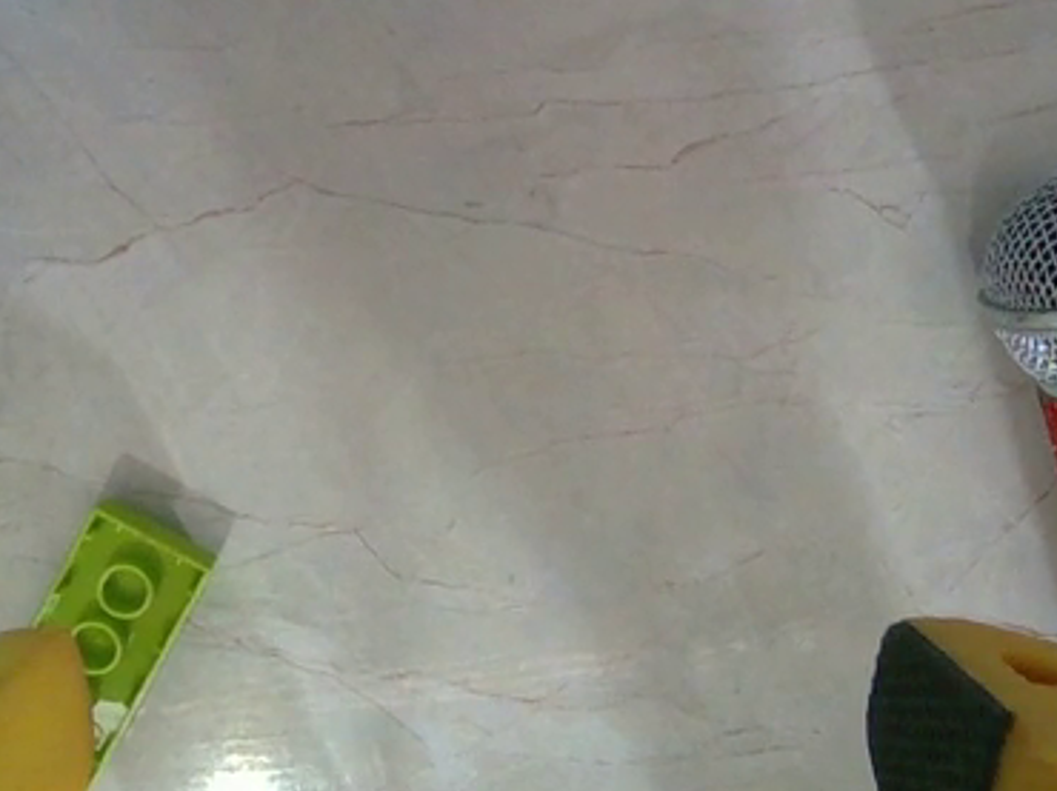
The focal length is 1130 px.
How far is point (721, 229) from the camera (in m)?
0.27
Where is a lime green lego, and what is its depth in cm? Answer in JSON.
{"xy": [129, 581], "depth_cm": 26.8}
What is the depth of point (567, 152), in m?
0.27
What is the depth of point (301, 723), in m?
0.28
